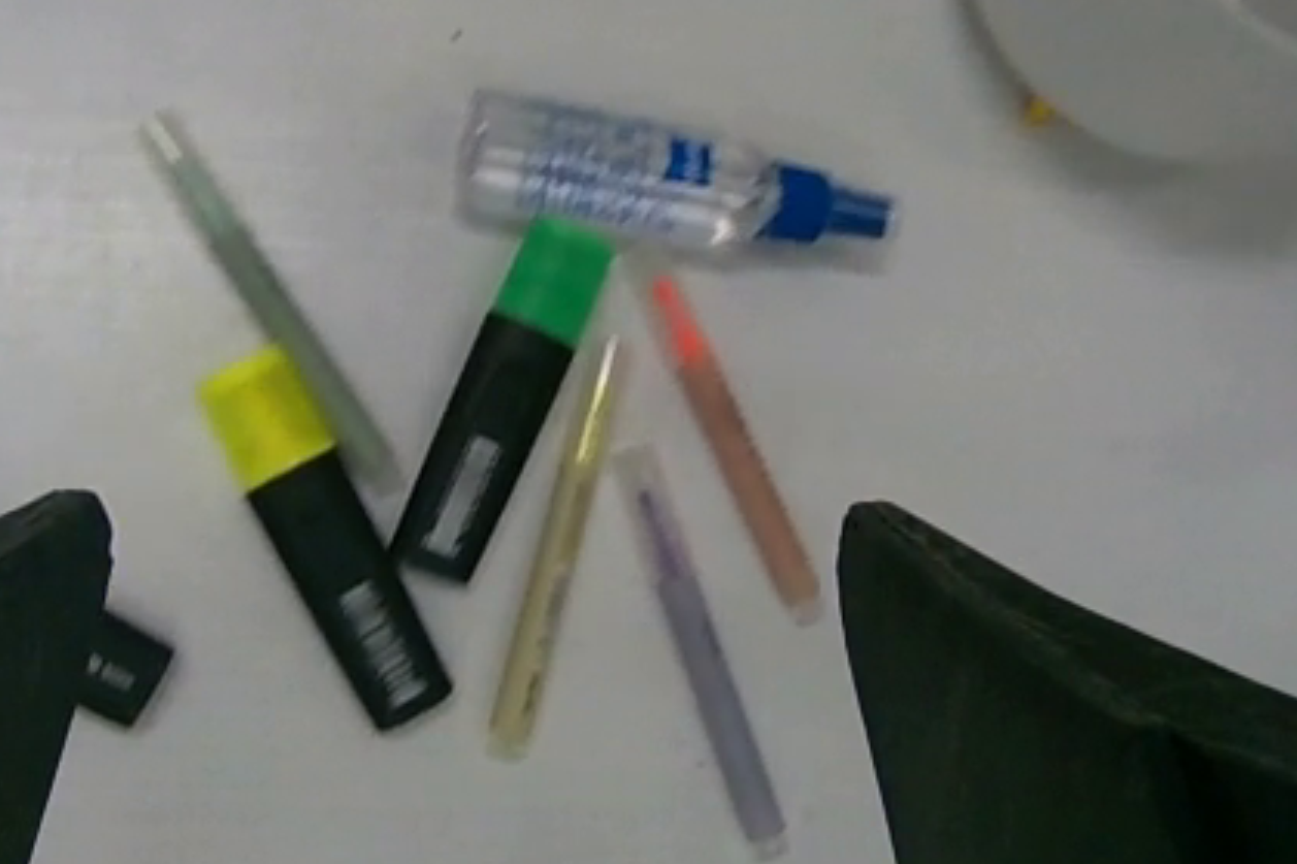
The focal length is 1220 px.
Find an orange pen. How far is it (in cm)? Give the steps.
Pixel: (679, 332)
Opposite edges: (642, 256), (813, 617)
Size in pixels = sqrt((813 - 642)**2 + (617 - 256)**2) = 399 px
Actual size ~ 11.7 cm
Depth = focal length * actual size / size in pixels = 1220 * 11.7 / 399 = 35.8 cm
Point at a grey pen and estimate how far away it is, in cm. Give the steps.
Pixel: (202, 205)
Opposite edges: (151, 122), (393, 489)
Size in pixels = sqrt((393 - 151)**2 + (489 - 122)**2) = 440 px
Actual size ~ 12.3 cm
Depth = focal length * actual size / size in pixels = 1220 * 12.3 / 440 = 34.1 cm
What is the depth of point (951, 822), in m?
0.111
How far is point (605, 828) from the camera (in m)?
0.330
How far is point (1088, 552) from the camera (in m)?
0.373
